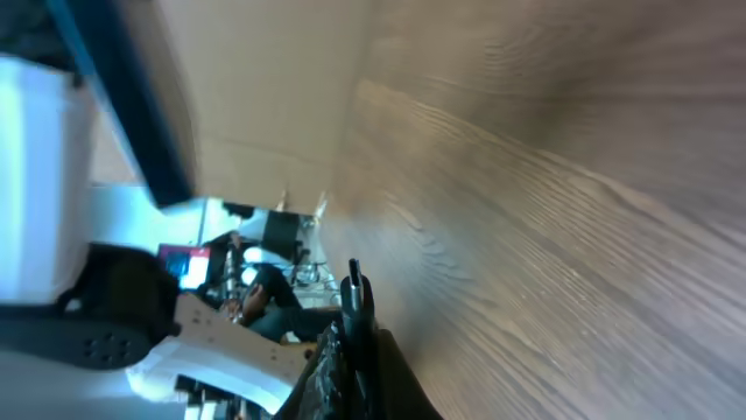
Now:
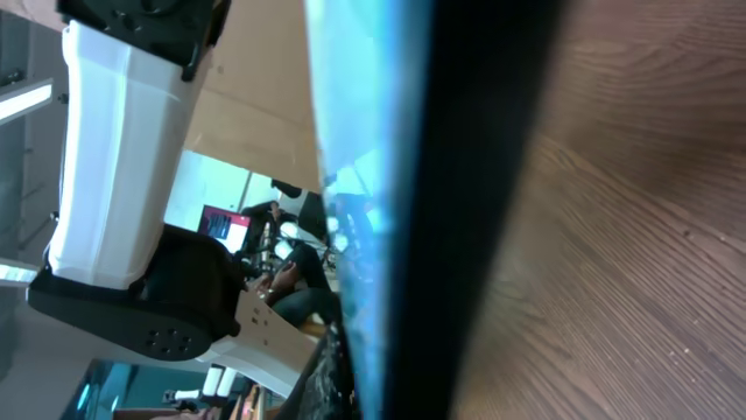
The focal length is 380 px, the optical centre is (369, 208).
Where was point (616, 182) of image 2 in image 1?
[509, 145]
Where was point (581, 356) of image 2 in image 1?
[503, 302]
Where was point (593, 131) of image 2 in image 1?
[488, 104]
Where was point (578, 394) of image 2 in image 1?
[506, 337]
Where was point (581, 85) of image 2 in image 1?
[473, 66]
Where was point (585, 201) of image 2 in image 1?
[489, 166]
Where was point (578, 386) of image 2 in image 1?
[505, 329]
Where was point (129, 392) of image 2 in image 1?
out of view
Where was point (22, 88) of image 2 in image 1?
out of view
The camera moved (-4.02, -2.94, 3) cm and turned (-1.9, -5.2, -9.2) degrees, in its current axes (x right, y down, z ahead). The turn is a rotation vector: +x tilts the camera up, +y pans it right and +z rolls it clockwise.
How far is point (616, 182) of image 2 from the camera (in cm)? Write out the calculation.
Match in image 1: (509, 145)
Lens distortion: small
With the camera's turn undone = (509, 145) rotated by (1.9, 5.2, 9.2) degrees = (560, 156)
Disparity in x = 560 − 616 = -56 px
Pixels from centre = 560 − 369 = 191 px
Depth = (focal length × move right − pixels from centre × move ahead) / disparity = (380 × (-4.02) − 191 × 3) / (-56) = (-1527.6 − 573) / (-56) = -2100.6 / (-56) = 37.5 cm
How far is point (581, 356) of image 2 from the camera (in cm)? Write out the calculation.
Match in image 1: (503, 302)
Lens distortion: small
With the camera's turn undone = (503, 302) rotated by (1.9, 5.2, 9.2) degrees = (525, 315)
Disparity in x = 525 − 581 = -56 px
Pixels from centre = 525 − 369 = 156 px
Depth = (focal length × move right − pixels from centre × move ahead) / disparity = (380 × (-4.02) − 156 × 3) / (-56) = (-1527.6 − 468) / (-56) = -1995.6 / (-56) = 35.6 cm
